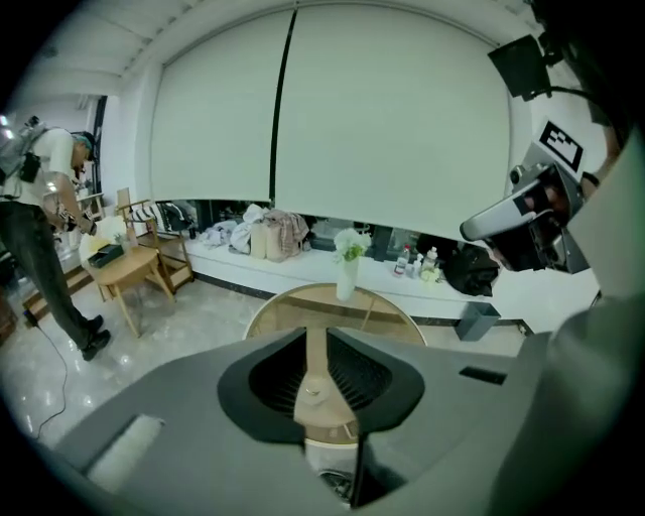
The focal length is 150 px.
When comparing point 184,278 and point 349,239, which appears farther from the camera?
point 184,278

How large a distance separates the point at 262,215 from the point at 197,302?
919mm

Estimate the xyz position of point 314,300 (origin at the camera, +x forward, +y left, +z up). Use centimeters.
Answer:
(71.7, 3.6, -21.6)

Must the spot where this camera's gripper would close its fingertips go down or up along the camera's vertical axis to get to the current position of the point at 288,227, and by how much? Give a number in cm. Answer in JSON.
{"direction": "up", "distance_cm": 23.6}

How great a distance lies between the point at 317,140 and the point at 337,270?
85.1 cm

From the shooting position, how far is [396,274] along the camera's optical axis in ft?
3.035

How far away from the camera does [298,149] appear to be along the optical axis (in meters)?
0.870

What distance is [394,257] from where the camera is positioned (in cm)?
116.3

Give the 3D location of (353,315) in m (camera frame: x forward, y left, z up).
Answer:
(0.743, -0.158, -0.307)

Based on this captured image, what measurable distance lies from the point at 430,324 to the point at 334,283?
38.07 inches

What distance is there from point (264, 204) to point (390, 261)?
1.094 metres

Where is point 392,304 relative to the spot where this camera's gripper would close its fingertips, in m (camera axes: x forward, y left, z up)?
(0.502, -0.296, -0.159)

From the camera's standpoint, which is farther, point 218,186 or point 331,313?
point 218,186

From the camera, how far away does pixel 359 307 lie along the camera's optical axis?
720 millimetres

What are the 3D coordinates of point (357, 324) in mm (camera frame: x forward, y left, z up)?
(738, -180, -351)

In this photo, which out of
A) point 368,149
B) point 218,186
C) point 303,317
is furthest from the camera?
point 218,186

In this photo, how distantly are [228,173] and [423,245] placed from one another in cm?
166.9

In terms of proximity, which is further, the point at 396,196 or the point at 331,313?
the point at 396,196

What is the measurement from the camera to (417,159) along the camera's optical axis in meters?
0.770

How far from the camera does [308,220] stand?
4.286 feet

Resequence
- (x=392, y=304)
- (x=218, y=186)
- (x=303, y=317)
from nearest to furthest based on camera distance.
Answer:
1. (x=392, y=304)
2. (x=303, y=317)
3. (x=218, y=186)

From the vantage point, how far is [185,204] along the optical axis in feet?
4.127

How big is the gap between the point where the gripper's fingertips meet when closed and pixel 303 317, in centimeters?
67.0

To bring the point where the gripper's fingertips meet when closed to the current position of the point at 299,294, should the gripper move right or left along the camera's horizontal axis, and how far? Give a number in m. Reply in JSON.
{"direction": "left", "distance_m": 0.111}

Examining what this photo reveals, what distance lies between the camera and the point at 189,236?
1.178 meters

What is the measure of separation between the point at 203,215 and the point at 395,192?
169.4 cm

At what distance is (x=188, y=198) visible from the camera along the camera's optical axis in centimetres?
113.7
